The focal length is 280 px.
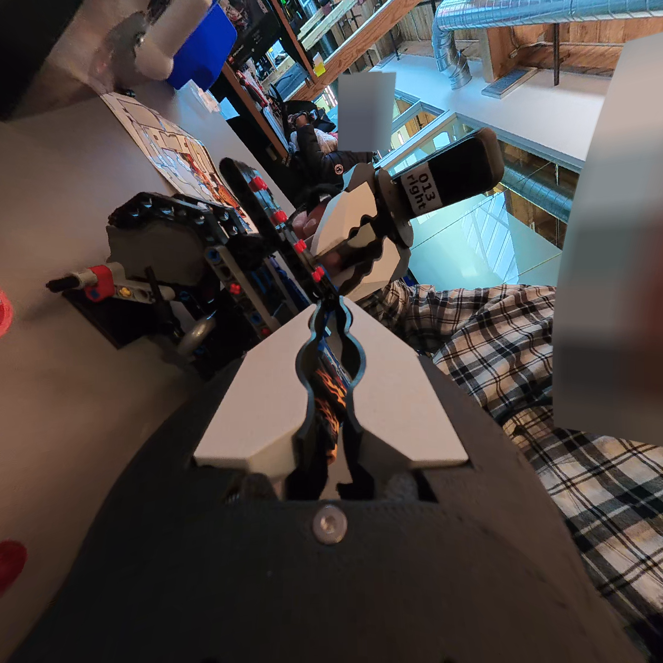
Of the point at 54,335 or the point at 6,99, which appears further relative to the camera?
the point at 6,99

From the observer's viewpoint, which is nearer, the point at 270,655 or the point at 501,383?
the point at 270,655

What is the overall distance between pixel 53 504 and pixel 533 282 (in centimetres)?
376.0

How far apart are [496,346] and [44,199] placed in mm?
466

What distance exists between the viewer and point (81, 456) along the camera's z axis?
99 millimetres

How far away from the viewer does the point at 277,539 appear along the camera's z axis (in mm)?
47

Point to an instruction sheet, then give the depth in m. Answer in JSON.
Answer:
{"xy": [172, 154], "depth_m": 0.262}

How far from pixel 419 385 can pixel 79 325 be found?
141 mm

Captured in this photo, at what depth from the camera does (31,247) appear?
0.390ft

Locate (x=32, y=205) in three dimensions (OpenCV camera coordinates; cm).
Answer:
(-13.8, -5.8, 12.8)

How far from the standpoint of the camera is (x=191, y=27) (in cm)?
7.2

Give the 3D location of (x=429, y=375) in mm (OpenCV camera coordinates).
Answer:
(30, 14, 87)

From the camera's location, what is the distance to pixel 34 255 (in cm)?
11.9

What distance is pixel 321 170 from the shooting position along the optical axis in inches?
64.87

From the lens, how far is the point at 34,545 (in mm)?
80

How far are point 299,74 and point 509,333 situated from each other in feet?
13.539

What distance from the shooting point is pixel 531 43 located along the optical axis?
3021 mm

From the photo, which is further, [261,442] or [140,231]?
[140,231]
